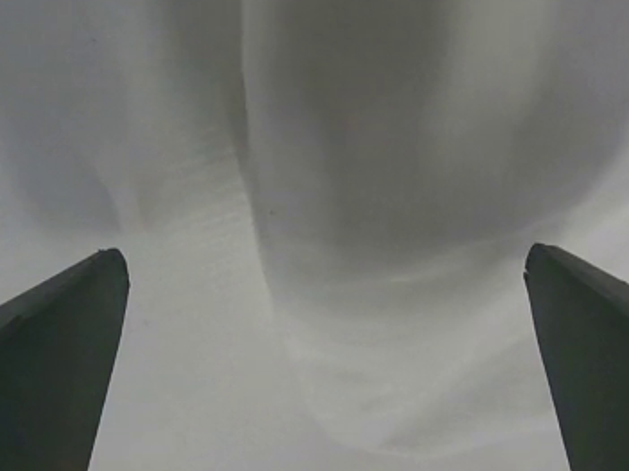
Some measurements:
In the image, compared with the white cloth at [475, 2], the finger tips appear lower.
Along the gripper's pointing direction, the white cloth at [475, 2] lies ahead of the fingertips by 2.8 cm.
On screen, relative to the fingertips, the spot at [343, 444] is lower.
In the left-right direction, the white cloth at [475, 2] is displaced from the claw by 2.8 cm right.
